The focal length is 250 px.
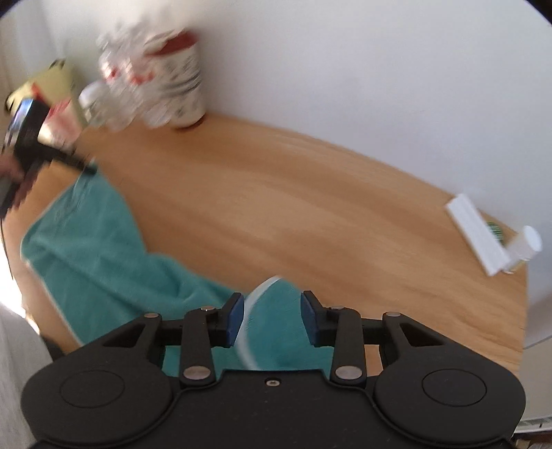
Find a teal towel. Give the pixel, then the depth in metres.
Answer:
(93, 249), 0.283 metres

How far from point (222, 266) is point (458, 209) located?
1.136ft

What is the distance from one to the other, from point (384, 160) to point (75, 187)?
0.554m

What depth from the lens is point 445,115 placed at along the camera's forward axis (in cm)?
25.2

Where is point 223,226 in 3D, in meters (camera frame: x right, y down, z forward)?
(-0.061, -0.015, 0.317)

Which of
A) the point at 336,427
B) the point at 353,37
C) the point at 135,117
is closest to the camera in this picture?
the point at 336,427

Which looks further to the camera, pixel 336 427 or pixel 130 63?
pixel 130 63

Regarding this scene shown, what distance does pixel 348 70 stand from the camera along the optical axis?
281 millimetres

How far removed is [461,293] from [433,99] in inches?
10.01

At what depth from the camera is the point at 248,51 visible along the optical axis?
12.59 inches

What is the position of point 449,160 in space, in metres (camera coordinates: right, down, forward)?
(0.264, -0.115, 0.299)

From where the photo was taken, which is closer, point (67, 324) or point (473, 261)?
point (67, 324)

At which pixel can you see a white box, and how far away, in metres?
(478, 235), 0.279 metres

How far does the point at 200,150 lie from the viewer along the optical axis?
1.298 ft

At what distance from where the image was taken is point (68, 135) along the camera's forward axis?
351 mm

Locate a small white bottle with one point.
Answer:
(524,245)

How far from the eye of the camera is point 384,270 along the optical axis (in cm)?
27.8

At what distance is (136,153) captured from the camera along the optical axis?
0.407 m

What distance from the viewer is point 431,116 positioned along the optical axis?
0.266m

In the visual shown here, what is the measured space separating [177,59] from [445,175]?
1.487 ft
